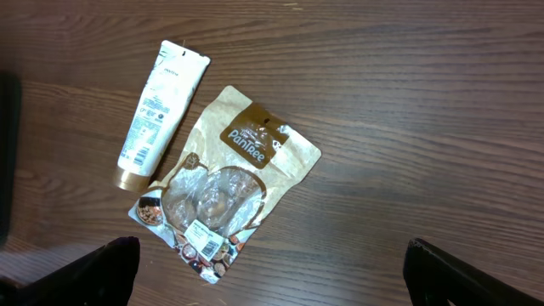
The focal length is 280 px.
With respect to the gripper tips, the lateral displacement of the pasta packet located at (248, 157) is 2.8 cm left.
The separation between the fingertips and the white barcode label located at (206, 241) measures 29.5 cm.
The approach-axis offset between the TCP and the pasta packet located at (248, 157) is 24.2 cm.
